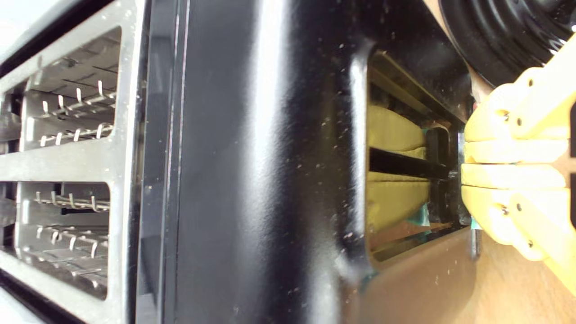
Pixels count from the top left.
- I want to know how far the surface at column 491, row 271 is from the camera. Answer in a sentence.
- The camera is 10.8 inches from the surface at column 491, row 271.
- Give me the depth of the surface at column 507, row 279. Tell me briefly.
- Roughly 10.6 inches.
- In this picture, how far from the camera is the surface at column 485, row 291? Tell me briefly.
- 10.9 inches or so.
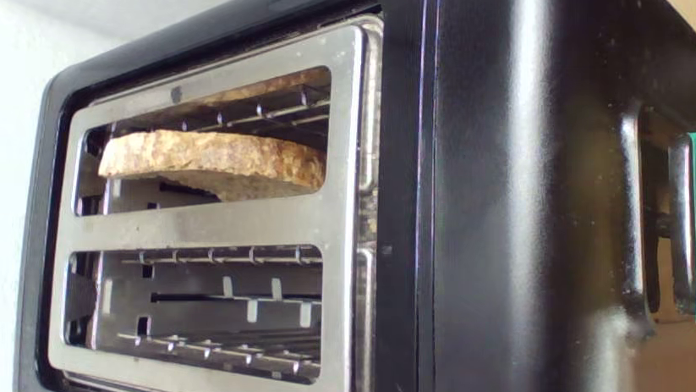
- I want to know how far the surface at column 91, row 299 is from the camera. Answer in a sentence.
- The camera is 17.5 inches from the surface at column 91, row 299.
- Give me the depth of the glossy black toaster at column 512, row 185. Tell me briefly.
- Roughly 8.3 inches.
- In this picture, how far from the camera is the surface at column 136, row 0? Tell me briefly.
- 25.1 inches or so.
